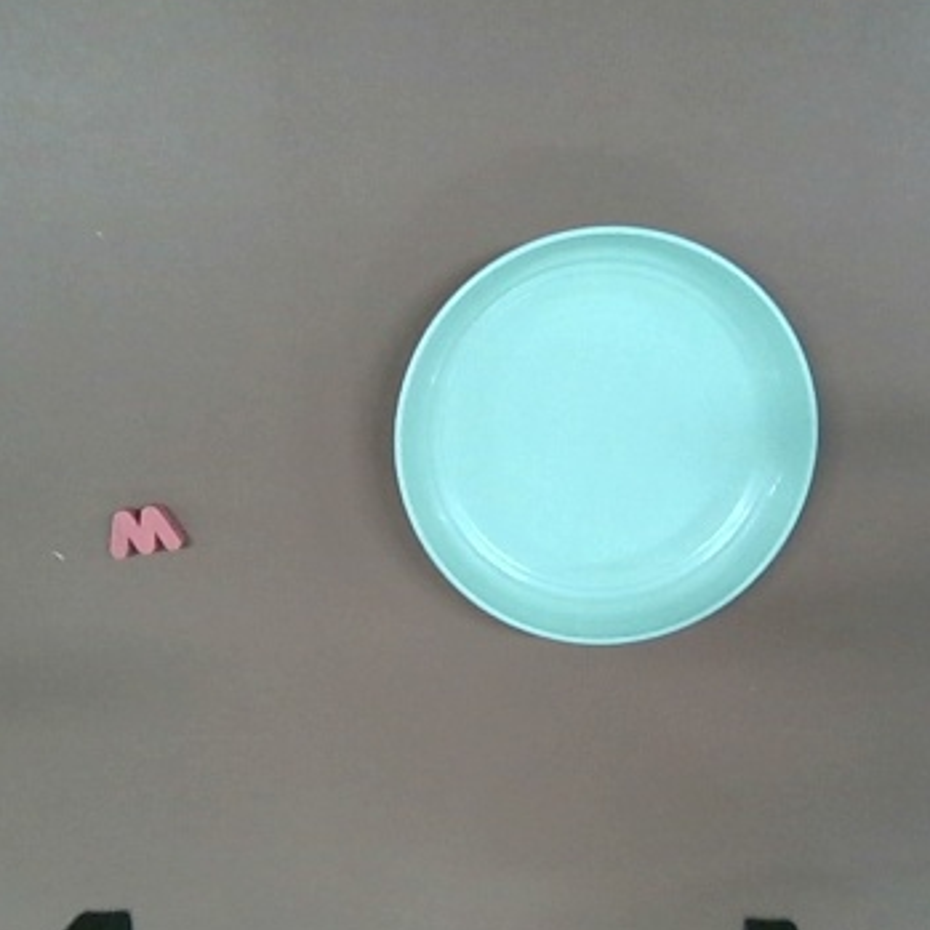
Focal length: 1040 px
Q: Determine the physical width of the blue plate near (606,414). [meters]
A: 0.196 meters
